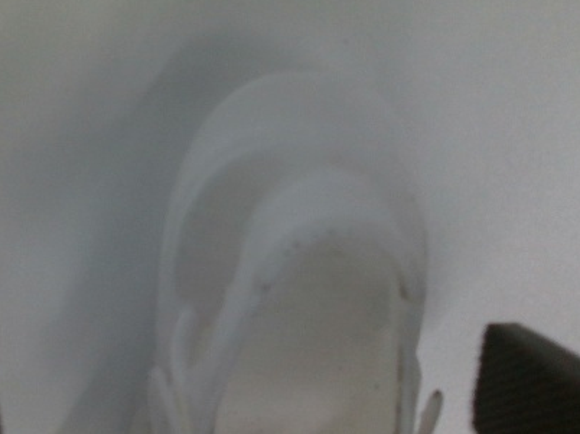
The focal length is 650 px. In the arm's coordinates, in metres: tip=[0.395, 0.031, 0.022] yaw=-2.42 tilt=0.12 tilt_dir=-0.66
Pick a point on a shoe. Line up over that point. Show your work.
Shoe: at (299, 329)
Going straight down, the gripper lands at: (231, 348)
Error right in the image ≈ 0.014 m
Error up in the image ≈ 0.004 m
Image right, in the arm's axes = (cos(yaw), sin(yaw)) = (cos(-2.42), sin(-2.42)) = (-0.751, -0.661)
Image up, in the arm's axes = (-sin(yaw), cos(yaw)) = (0.661, -0.751)
Move = error right × image right + error up × image up = 0.014 × (-0.751, -0.661) + 0.004 × (0.661, -0.751) = (-0.008, -0.012) m
Target = tip + move = (0.395, 0.031) + (-0.008, -0.012) = (0.387, 0.019) m
Distance to move = √((-0.008)² + (-0.012)²) = 0.014 m
Lined up before the move (within 0.02 m)? 0.014 < 0.02, so yes
